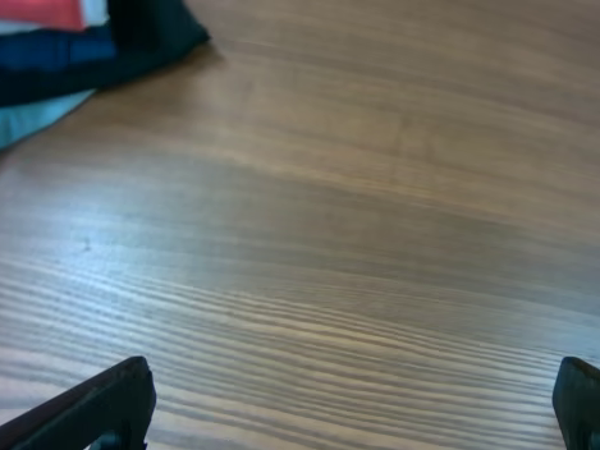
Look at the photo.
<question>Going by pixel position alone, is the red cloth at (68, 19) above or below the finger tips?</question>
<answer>above</answer>
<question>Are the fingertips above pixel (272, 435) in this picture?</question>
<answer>yes</answer>
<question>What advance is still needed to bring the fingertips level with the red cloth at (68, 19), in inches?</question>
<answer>10.3</answer>
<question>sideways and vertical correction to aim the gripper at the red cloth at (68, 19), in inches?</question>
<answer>8.2 to the left, 3.1 up</answer>
